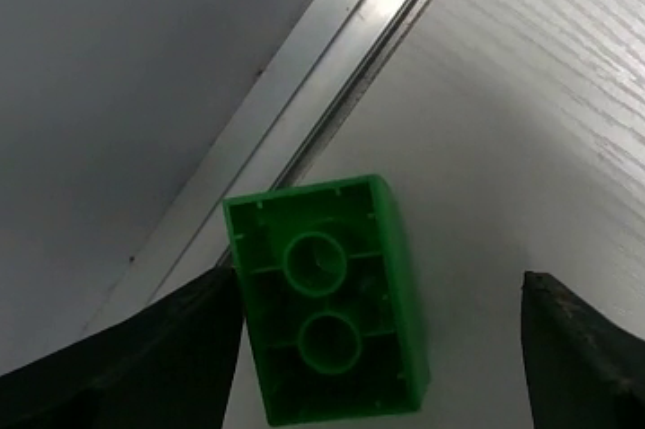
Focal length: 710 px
Am I, at my fingertips, closer than 40 mm to the small green studded plastic brick at [318, 250]?
yes
